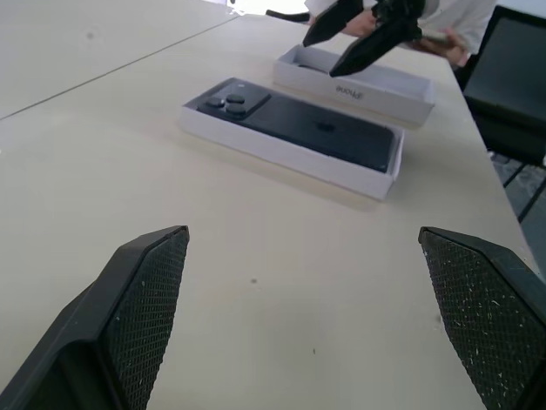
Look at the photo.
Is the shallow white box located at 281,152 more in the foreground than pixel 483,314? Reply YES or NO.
NO.

